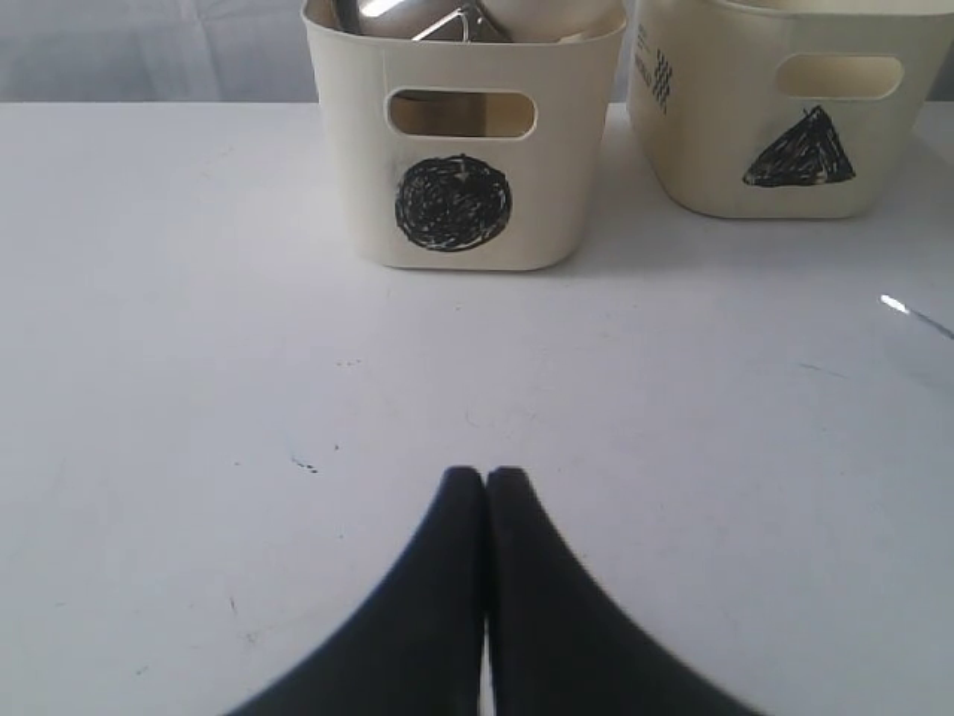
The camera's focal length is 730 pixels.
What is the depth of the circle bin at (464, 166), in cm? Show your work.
True span ≈ 15.1 cm
Edges: (326, 133), (600, 139)
Span in pixels = sqrt((600 - 326)^2 + (139 - 133)^2) = 274 px
Depth = focal length * true span / span in pixels = 730 * 15.1 / 274 = 40.2 cm
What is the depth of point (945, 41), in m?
0.408
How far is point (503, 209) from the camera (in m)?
0.417
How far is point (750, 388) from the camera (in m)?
0.378
